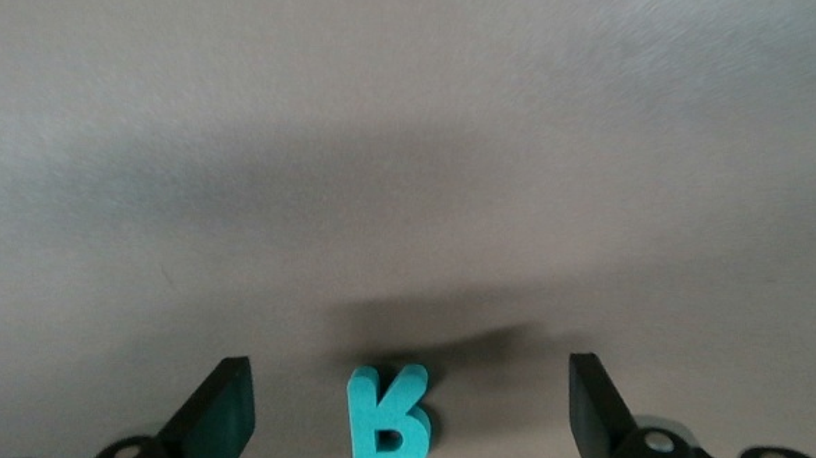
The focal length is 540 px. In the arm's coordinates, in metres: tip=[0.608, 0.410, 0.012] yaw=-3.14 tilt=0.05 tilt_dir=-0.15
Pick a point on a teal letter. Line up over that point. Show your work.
Teal letter: at (390, 425)
Spot straight below the gripper: (416, 343)
Error right in the image ≈ -0.008 m
Error up in the image ≈ -0.025 m
Image right, in the arm's axes = (cos(yaw), sin(yaw)) = (cos(-3.14), sin(-3.14)) = (-1.000, -0.002)
Image up, in the arm's axes = (-sin(yaw), cos(yaw)) = (0.002, -1.000)
Move = error right × image right + error up × image up = -0.008 × (-1.000, -0.002) + (-0.025) × (0.002, -1.000) = (0.008, 0.025) m
Goal = tip + move = (0.608, 0.410) + (0.008, 0.025) = (0.616, 0.435) m
Length of the move = √(0.008² + 0.025²) = 0.026 m
Lined up to begin with (within 0.02 m)? 0.026 ≥ 0.02, so no
